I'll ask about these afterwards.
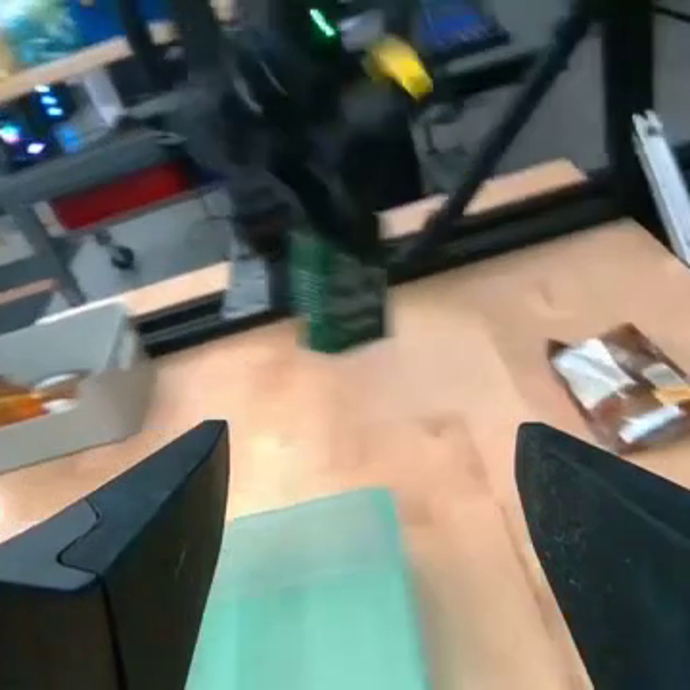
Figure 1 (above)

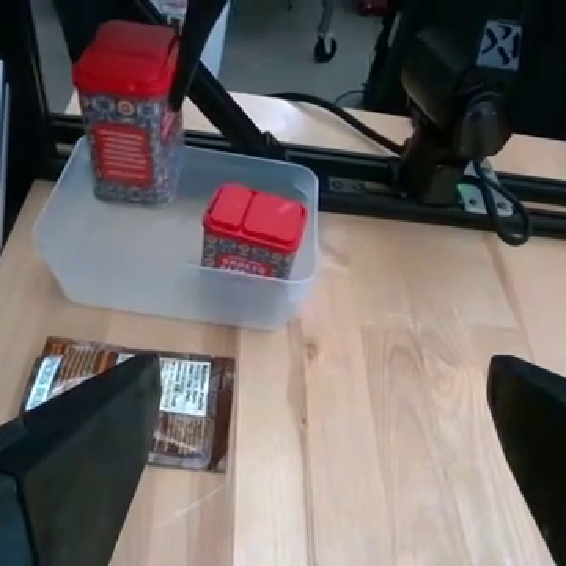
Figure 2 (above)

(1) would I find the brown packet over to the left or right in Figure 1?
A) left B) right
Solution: B
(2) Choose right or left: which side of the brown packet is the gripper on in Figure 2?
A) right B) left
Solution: A
